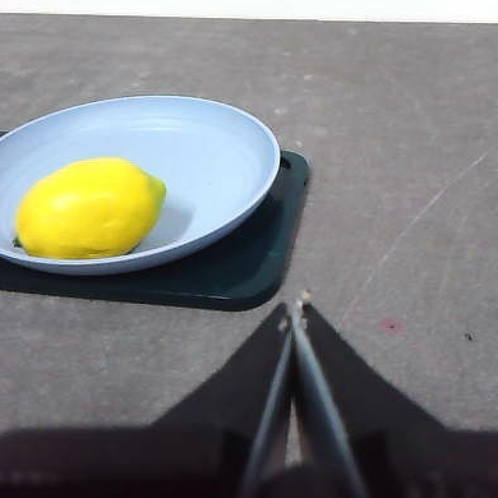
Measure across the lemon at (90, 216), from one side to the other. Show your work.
Real size: about 5.4 cm
Opposite edges: (90, 160), (90, 257)
Apparent size = 257 - 160 = 97 px
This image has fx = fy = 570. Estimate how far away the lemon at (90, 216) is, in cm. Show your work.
Depth = focal length * real size / apparent size = 570 * 5.4 / 97 = 31.7 cm
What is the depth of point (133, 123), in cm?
43.5
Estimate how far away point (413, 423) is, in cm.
8.0
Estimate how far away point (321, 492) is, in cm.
9.3
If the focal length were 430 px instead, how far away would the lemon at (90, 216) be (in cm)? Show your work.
Depth = focal length * real size / apparent size = 430 * 5.4 / 97 = 23.9 cm
